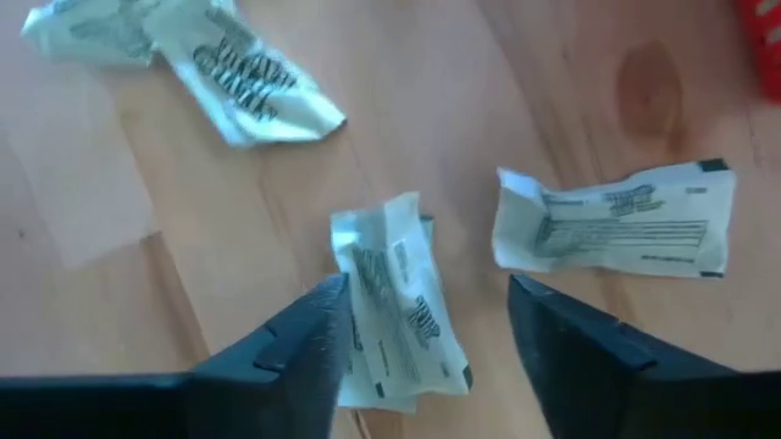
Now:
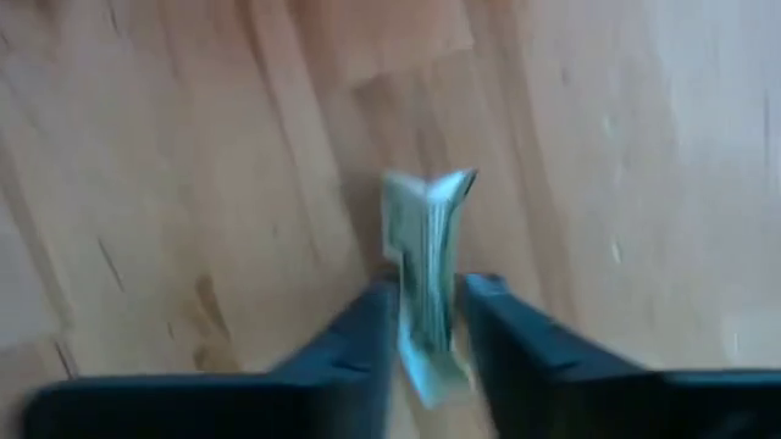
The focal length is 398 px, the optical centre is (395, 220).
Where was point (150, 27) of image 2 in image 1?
out of view
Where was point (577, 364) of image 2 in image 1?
on the gripper
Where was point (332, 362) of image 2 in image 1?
on the gripper
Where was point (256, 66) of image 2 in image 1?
out of view
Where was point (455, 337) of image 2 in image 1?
moved
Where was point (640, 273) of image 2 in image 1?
out of view
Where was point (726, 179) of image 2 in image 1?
out of view
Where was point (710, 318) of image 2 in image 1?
out of view
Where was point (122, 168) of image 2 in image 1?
out of view
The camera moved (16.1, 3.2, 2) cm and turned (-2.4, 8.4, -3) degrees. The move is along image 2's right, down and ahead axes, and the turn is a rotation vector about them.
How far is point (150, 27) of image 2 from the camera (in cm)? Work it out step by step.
Same point in image 1: out of view, so can't triangulate
Estimated depth ~ 9.4 cm
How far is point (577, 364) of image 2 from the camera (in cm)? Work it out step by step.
Same point in image 1: it moves with the camera, so can't triangulate
Estimated depth ~ 6.0 cm
